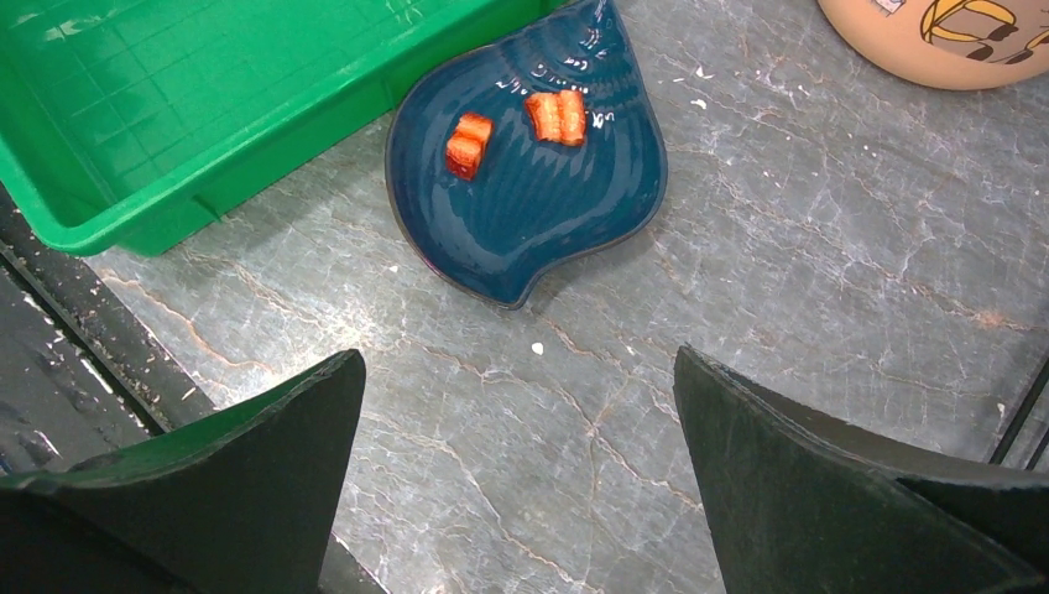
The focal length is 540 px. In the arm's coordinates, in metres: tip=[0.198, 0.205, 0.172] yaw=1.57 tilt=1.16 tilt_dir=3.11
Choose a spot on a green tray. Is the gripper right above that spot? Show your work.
Green tray: at (176, 98)
Spot straight below the gripper: (500, 404)
Offset right in the picture ≈ -0.208 m
Offset up in the picture ≈ 0.189 m
Picture right, in the arm's axes = (cos(yaw), sin(yaw)) = (cos(1.57), sin(1.57)) = (0.001, 1.000)
Picture up, in the arm's axes = (-sin(yaw), cos(yaw)) = (-1.000, 0.001)
Move = offset right × picture right + offset up × picture up = -0.208 × (0.001, 1.000) + 0.189 × (-1.000, 0.001) = (-0.189, -0.208) m
Goal = tip + move = (0.198, 0.205) + (-0.189, -0.208) = (0.009, -0.003) m
Length of the move = √((-0.189)² + (-0.208)²) = 0.281 m
Lined up (within 0.02 m)? 0.281 ≥ 0.02, so no
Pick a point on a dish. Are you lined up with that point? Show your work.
Dish: at (556, 201)
Spot straight below the gripper: (500, 404)
Offset right in the picture ≈ 0.032 m
Offset up in the picture ≈ 0.120 m
Picture right, in the arm's axes = (cos(yaw), sin(yaw)) = (cos(1.57), sin(1.57)) = (0.001, 1.000)
Picture up, in the arm's axes = (-sin(yaw), cos(yaw)) = (-1.000, 0.001)
Move = offset right × picture right + offset up × picture up = 0.032 × (0.001, 1.000) + 0.120 × (-1.000, 0.001) = (-0.120, 0.032) m
Goal = tip + move = (0.198, 0.205) + (-0.120, 0.032) = (0.078, 0.237) m
Length of the move = √((-0.120)² + 0.032²) = 0.124 m
Lined up (within 0.02 m)? 0.124 ≥ 0.02, so no
